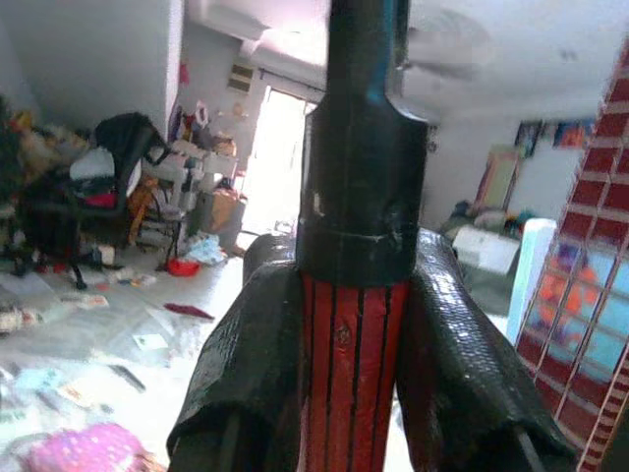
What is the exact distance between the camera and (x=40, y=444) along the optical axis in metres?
1.030

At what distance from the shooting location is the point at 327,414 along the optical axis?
0.083 metres

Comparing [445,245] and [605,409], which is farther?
[605,409]

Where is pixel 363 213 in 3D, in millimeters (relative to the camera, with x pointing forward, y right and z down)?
(66, 7, -4)

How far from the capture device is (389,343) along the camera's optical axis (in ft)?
0.242

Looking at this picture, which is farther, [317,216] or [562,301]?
[562,301]

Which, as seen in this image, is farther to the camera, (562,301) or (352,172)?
(562,301)

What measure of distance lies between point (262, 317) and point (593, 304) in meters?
0.627

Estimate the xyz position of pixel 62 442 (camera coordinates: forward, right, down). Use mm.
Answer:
(1032, -657, 532)

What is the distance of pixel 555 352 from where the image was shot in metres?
0.584

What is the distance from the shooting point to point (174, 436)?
2.22 inches

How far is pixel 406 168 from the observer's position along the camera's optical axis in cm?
6.5

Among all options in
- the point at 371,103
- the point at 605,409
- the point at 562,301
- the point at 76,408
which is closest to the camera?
the point at 371,103

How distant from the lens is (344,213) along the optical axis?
67mm

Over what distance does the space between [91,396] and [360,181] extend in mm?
1627

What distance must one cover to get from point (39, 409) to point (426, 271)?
1.588 m

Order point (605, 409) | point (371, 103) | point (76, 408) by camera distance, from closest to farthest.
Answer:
point (371, 103)
point (605, 409)
point (76, 408)

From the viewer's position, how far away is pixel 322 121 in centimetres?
6.6

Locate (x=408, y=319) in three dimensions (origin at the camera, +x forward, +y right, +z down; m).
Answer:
(0.071, 0.016, 0.015)

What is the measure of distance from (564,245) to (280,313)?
67.0 centimetres

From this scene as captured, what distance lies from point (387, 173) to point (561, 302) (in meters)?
0.646

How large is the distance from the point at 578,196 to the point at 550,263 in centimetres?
11.0

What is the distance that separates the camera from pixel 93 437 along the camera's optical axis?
1.069 metres
